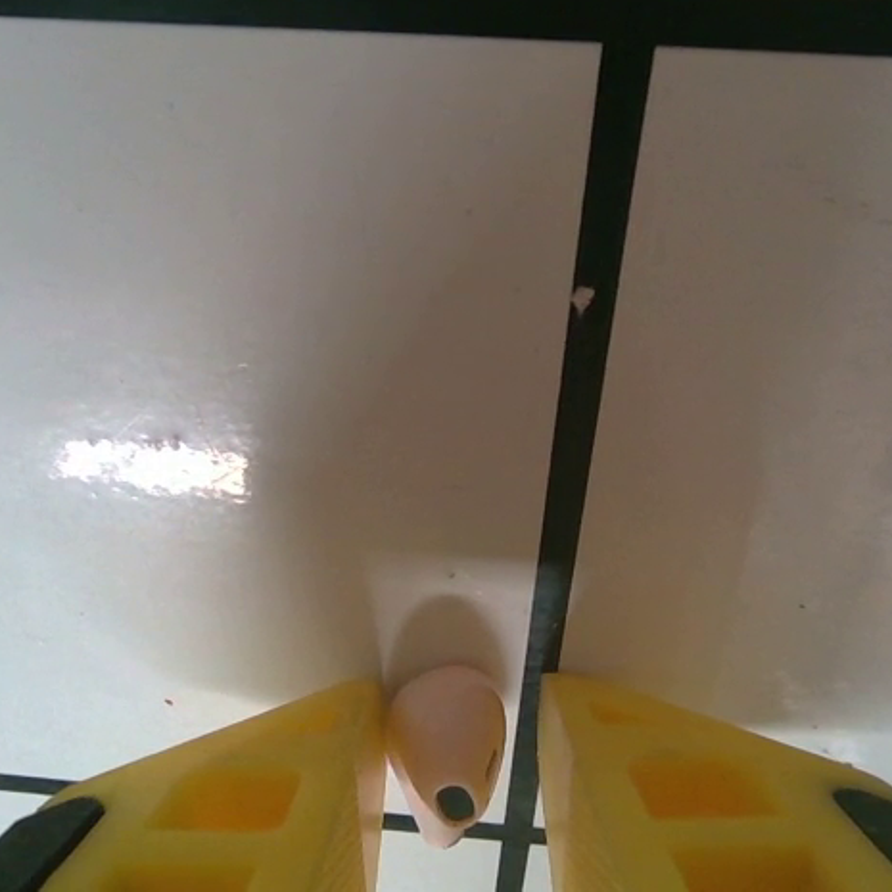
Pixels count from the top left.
(1) Longest visible extent of the pale pink earbud at (x=444, y=729)? Measure in cm. Number only.
Solution: 2.1
(2) please estimate depth for the pale pink earbud at (x=444, y=729)
Measure in cm. Number only.
Solution: 8.4
(3) open gripper how much for the pale pink earbud at (x=444, y=729)? Measure in cm. Number only.
Solution: 1.4
(4) What distance is the tabletop at (x=119, y=259) from the camera at? Measure in cm. Number only.
Solution: 6.8
